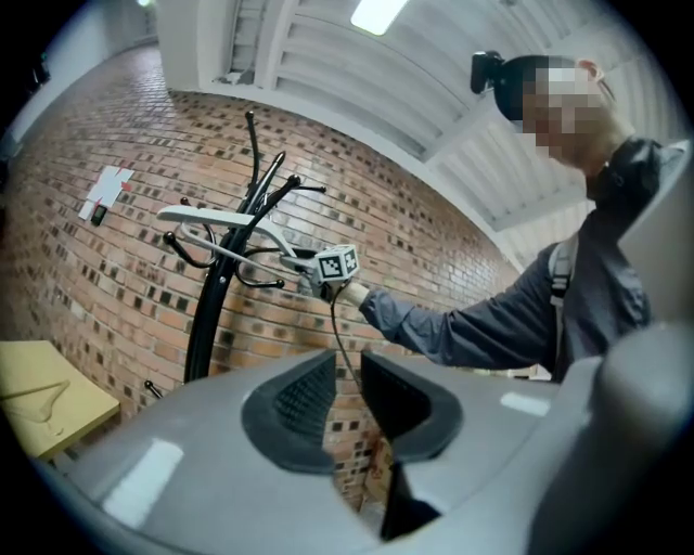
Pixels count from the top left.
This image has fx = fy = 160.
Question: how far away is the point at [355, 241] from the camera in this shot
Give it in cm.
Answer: 73.4

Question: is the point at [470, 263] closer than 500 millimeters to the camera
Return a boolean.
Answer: false

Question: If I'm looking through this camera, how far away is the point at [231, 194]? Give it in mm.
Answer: 540

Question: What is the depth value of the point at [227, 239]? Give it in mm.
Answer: 284

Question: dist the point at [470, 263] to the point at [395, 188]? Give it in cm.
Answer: 86.8

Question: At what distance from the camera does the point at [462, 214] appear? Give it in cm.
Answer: 131.4

